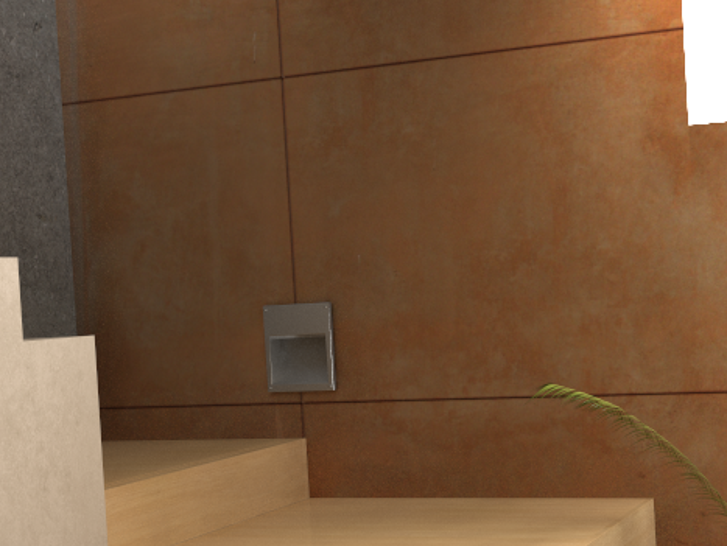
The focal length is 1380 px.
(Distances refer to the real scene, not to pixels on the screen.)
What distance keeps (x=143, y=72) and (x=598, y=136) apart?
148cm

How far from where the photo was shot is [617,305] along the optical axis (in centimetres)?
372

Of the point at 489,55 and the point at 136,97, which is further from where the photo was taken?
the point at 136,97

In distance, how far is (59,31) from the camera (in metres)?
4.50

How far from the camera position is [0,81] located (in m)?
4.24

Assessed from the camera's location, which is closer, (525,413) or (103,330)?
(525,413)

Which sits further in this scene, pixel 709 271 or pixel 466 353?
pixel 466 353

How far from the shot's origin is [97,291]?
4.45m

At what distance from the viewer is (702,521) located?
3628mm

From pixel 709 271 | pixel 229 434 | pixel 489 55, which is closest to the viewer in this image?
pixel 709 271

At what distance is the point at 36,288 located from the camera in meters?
4.32

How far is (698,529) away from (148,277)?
1.85 metres

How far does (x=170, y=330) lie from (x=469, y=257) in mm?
1018

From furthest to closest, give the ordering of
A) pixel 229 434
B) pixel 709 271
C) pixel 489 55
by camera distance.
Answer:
pixel 229 434 > pixel 489 55 > pixel 709 271

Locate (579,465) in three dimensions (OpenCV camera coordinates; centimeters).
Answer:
(60, 53, 377)

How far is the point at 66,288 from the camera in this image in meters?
4.45

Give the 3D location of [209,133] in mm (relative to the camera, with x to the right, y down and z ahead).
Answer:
(-466, -425, 4266)

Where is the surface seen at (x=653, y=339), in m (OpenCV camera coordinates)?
(0.78, 0.18, 3.68)

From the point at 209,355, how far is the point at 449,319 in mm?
802

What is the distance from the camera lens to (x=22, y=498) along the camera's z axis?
9.76 feet

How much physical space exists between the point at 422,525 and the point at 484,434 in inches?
18.3

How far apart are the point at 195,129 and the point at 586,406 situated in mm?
1478

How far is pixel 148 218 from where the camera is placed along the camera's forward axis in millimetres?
4364
